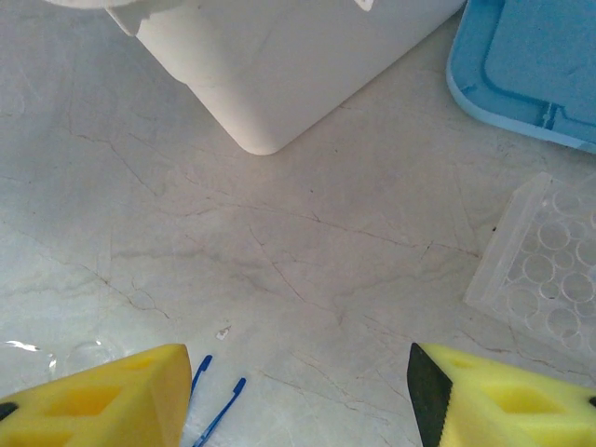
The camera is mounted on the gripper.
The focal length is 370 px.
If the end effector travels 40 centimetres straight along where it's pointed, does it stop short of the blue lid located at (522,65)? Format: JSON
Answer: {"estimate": false}
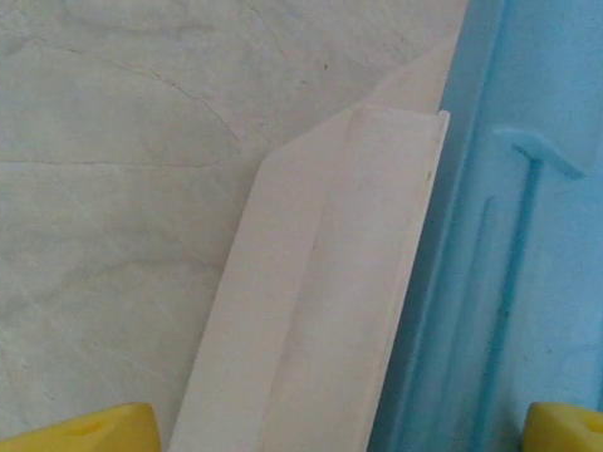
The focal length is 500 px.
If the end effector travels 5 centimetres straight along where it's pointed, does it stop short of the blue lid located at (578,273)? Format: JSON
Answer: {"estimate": false}
